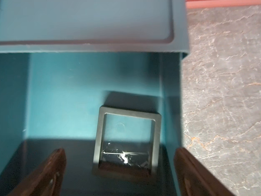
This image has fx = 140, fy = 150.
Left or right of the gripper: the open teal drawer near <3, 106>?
Left.
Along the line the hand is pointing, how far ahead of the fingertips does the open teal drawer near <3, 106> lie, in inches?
2.2 inches.
